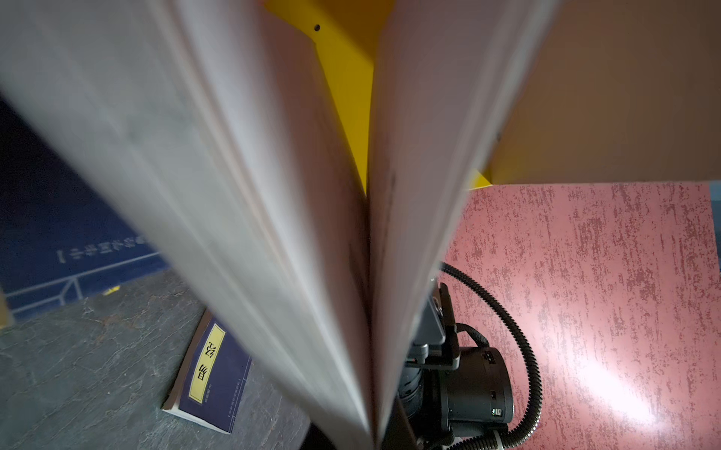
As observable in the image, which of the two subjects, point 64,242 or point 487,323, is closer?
point 64,242

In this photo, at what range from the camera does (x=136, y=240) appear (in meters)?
0.131

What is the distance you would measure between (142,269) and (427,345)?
0.174 metres

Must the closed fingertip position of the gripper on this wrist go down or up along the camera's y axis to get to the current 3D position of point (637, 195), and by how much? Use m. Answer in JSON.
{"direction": "up", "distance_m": 0.108}

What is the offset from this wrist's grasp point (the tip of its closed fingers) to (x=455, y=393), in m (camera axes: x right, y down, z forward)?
(0.085, 0.087, 0.125)

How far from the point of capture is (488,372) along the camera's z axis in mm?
220

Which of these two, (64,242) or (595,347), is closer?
(64,242)

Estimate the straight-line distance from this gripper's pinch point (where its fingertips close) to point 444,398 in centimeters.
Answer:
17.3

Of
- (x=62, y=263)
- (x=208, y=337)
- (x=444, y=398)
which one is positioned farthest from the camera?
(x=208, y=337)

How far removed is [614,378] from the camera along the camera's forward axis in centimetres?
58.1

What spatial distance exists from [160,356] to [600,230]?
2.722 feet

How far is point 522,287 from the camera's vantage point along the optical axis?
1.958 ft

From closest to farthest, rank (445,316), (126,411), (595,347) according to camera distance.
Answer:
(445,316) → (126,411) → (595,347)

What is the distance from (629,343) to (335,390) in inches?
32.64

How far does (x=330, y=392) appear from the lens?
61 millimetres

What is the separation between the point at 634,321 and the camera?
564mm

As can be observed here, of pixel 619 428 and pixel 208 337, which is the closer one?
pixel 208 337

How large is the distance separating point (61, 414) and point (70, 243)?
0.234m

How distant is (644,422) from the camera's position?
1.900ft

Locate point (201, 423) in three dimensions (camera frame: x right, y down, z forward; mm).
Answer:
(-212, 254, 343)

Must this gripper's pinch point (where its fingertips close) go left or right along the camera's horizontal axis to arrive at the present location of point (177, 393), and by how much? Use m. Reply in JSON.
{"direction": "left", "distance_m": 0.220}

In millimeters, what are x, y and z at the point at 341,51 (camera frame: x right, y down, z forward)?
(-15, -145, 228)

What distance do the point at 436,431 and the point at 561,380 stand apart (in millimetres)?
576

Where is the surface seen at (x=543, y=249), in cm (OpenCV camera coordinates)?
(42.9, 5.5, 58.2)

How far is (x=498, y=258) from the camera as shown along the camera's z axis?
1.971 feet

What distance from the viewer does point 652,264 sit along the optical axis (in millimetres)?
548

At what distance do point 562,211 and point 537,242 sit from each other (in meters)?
0.082
